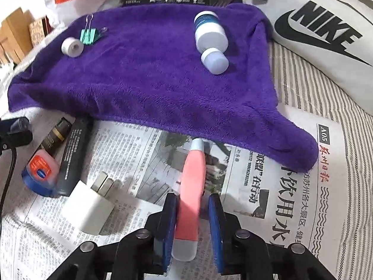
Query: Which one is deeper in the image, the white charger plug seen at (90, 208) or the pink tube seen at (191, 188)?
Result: pink tube
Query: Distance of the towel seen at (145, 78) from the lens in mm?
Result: 178
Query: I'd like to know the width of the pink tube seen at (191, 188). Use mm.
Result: 15
